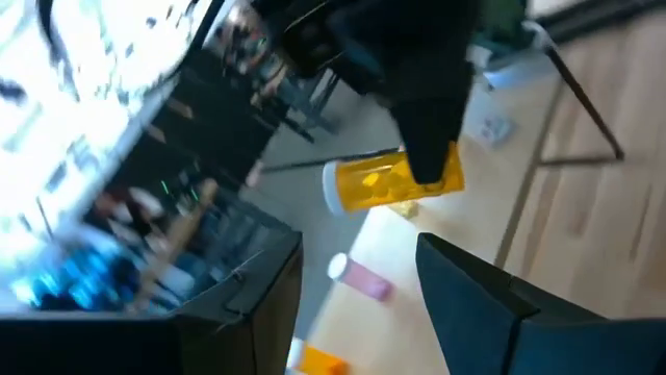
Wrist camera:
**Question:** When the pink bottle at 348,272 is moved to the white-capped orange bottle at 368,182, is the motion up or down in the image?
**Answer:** up

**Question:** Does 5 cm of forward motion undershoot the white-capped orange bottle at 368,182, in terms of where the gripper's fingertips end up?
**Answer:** Yes

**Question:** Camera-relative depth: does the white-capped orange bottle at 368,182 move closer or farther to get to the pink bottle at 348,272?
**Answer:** farther

